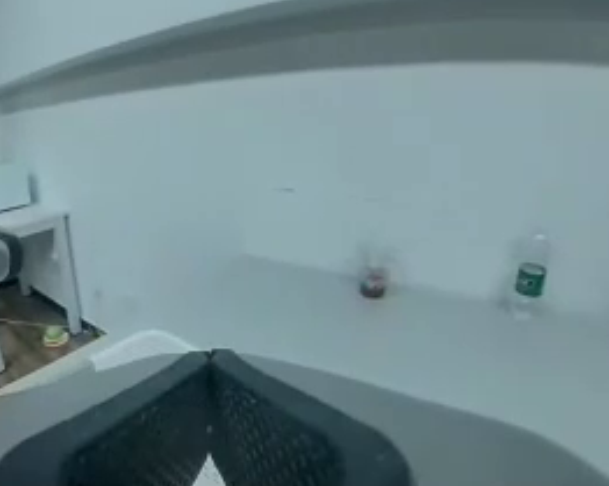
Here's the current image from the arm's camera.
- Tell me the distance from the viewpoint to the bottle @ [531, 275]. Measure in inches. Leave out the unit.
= 30.8
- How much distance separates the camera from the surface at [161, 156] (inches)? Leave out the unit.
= 46.9
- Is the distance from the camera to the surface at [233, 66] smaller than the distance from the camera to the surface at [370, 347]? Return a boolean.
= False
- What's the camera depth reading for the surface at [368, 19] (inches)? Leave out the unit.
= 31.1
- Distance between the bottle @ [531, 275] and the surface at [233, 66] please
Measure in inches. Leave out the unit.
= 37.6
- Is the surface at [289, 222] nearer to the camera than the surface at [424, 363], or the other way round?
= surface at [424, 363]
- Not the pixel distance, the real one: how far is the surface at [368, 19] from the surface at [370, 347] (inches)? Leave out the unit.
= 29.8
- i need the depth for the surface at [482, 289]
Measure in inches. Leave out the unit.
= 35.7
